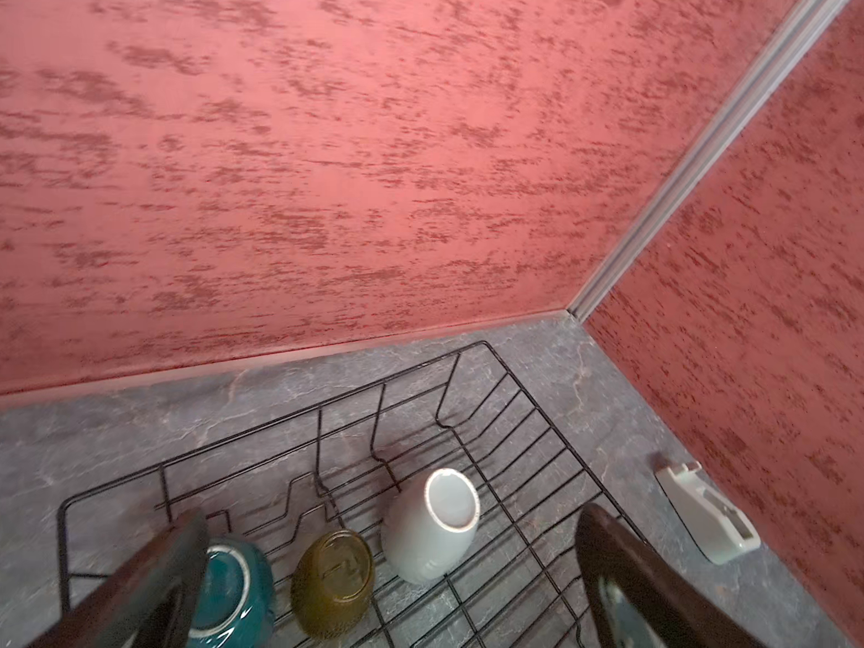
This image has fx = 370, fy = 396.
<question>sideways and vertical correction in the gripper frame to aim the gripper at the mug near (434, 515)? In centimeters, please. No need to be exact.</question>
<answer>4 to the right, then 20 down</answer>
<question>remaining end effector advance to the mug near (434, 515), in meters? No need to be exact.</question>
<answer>0.15</answer>
